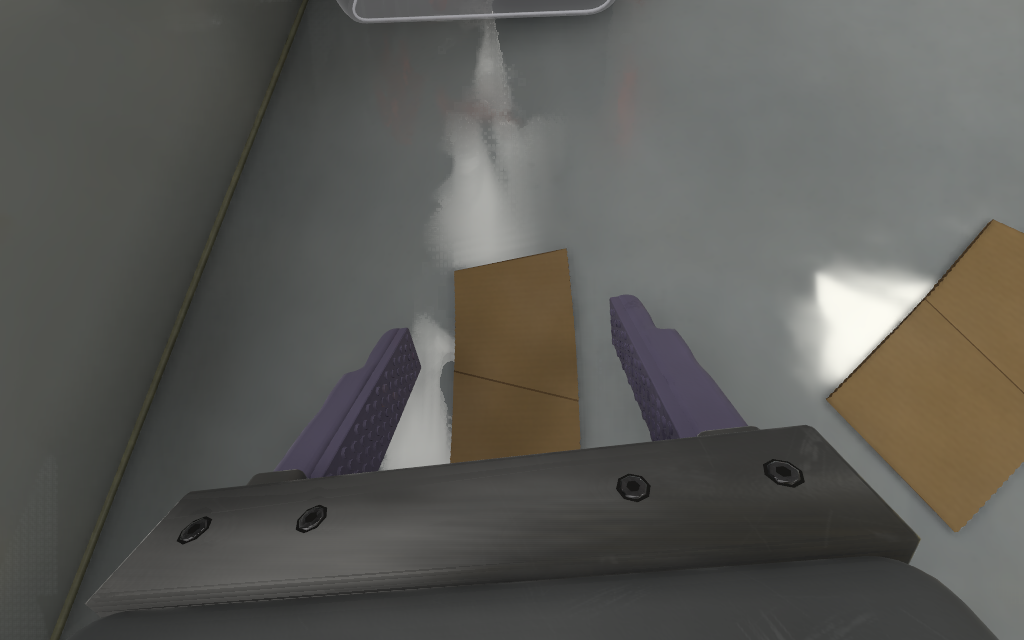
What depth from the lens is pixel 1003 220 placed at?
16.8cm

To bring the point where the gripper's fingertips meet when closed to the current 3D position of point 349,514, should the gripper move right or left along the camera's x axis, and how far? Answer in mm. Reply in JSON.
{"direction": "left", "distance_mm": 25}

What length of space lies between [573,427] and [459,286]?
88mm

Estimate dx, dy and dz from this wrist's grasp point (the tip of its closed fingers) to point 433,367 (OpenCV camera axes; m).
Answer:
(-0.038, 0.018, 0.034)

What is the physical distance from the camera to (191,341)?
20.9 cm

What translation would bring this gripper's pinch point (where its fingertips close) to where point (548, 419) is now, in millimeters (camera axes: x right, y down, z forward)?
(17, 39, 17)

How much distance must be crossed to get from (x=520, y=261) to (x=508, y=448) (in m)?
0.090

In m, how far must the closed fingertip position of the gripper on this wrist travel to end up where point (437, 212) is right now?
0.095

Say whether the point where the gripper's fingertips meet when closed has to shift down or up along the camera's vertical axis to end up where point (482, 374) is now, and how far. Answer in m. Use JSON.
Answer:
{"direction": "down", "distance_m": 0.020}

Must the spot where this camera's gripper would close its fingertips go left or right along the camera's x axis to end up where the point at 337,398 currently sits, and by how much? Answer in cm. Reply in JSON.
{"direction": "left", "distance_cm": 5.1}

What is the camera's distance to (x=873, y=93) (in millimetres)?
193

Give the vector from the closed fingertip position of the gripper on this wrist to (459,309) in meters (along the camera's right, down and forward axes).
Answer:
(-0.026, -0.011, 0.037)

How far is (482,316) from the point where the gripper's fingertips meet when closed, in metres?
0.038

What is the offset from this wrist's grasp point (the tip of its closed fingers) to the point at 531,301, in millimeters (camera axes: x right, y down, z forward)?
(10, -15, 33)

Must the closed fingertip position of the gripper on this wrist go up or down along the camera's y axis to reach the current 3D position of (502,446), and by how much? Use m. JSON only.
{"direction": "down", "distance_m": 0.051}

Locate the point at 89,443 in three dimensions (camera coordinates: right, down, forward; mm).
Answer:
(-200, 58, 180)

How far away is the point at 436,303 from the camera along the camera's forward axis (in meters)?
0.195

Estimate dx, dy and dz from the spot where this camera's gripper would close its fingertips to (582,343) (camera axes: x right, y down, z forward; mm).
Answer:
(34, 5, 27)

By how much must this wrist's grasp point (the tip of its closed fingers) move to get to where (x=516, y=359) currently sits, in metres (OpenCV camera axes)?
(0.003, 0.013, 0.027)

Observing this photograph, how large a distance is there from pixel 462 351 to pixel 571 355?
5.2 cm
